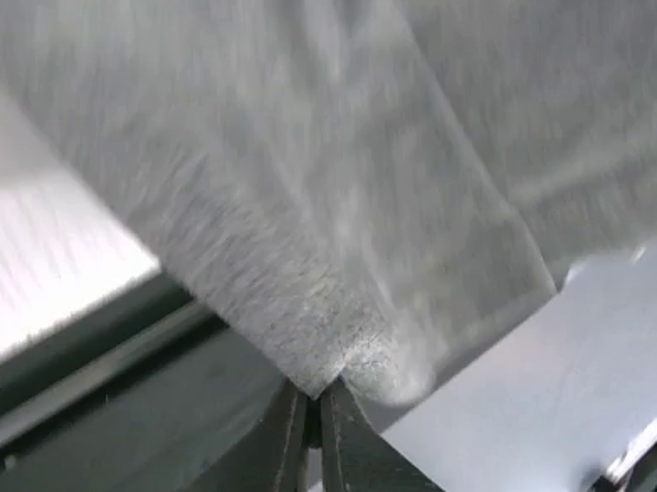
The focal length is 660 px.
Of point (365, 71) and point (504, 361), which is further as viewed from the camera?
point (504, 361)

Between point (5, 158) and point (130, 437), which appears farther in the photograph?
point (130, 437)

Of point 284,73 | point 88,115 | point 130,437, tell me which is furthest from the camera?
point 130,437

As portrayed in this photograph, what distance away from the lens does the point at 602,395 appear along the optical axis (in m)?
0.56

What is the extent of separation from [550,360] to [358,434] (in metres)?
0.39

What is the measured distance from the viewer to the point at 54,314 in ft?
0.65

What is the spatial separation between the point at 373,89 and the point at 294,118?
0.03 meters

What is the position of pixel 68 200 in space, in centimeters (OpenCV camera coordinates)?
(-7.4, -1.3, 18.7)

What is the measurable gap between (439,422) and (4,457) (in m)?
0.25

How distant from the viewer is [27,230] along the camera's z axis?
18.2 centimetres

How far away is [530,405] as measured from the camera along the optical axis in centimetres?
46.4

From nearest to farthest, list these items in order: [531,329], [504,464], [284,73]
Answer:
[284,73], [531,329], [504,464]

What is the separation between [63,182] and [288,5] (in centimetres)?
8.1

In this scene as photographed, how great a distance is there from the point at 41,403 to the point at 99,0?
0.412 feet

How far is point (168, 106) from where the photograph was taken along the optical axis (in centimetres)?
17.6

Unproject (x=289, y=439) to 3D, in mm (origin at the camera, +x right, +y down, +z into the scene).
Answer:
(-6, 30, 99)

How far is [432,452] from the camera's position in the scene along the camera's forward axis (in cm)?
39.7

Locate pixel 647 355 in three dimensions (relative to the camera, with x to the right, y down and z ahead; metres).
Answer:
(0.291, 0.100, 0.595)

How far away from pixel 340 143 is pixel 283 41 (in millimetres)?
37

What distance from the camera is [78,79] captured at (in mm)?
166

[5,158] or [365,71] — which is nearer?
[5,158]

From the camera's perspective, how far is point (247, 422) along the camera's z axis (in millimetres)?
275

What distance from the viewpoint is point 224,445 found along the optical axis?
0.27 m
